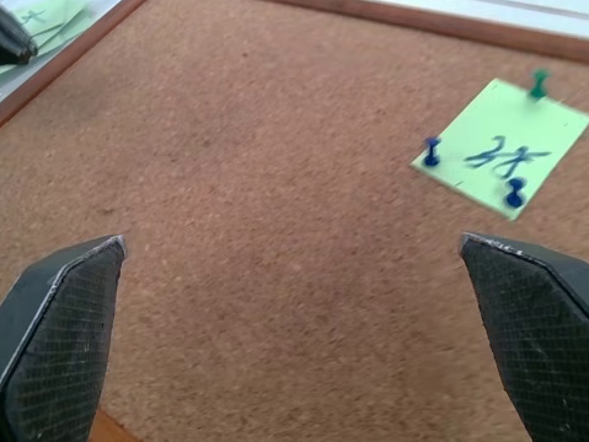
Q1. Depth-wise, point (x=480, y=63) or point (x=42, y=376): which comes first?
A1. point (x=42, y=376)

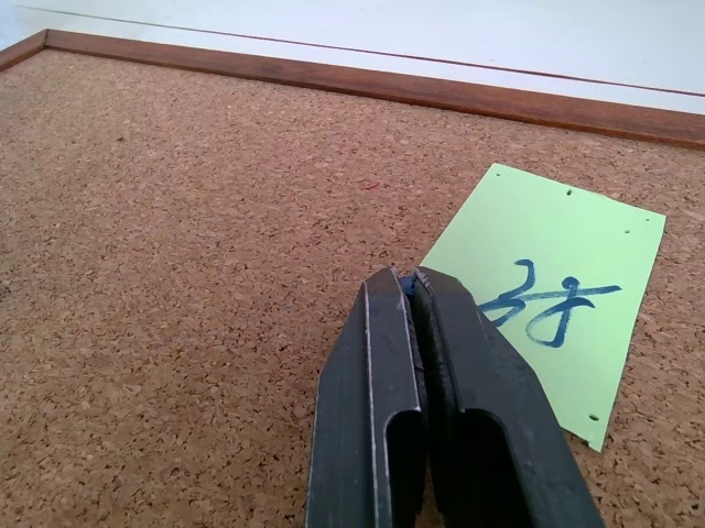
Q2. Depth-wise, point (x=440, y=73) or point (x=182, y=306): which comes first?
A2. point (x=182, y=306)

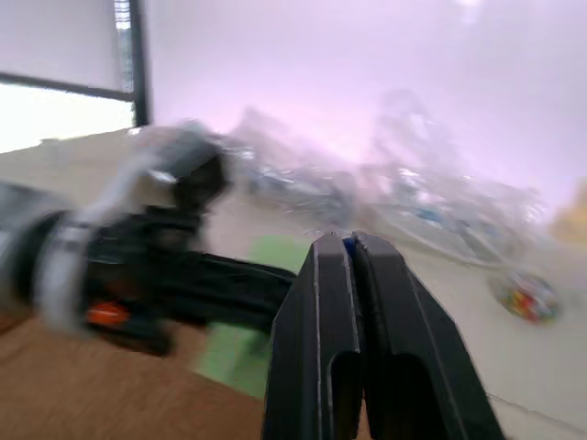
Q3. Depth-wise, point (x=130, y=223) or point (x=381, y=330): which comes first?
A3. point (x=381, y=330)

